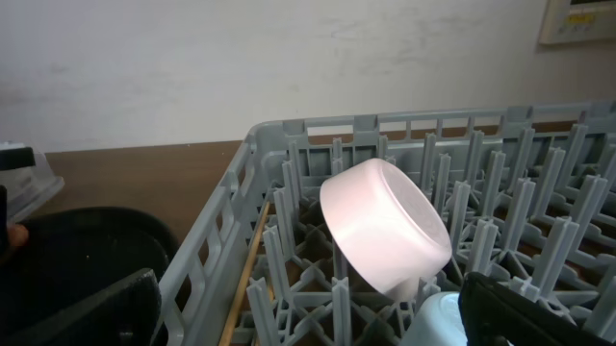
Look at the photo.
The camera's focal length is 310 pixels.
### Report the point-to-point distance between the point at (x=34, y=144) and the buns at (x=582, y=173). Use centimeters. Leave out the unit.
no buns visible

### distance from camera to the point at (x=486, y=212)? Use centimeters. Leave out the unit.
35.9

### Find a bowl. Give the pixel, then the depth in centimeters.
(x=386, y=221), 21.2 centimetres

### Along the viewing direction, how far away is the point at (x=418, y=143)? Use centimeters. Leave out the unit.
42.0

